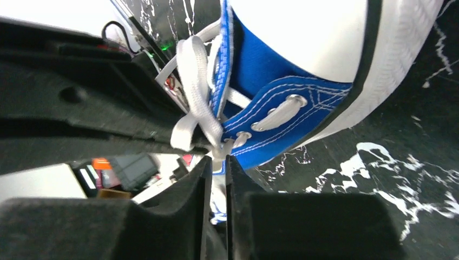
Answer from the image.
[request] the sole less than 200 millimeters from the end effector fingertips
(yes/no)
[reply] Yes
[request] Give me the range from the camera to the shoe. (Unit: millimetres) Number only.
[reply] 87
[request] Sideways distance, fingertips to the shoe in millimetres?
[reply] right: 37
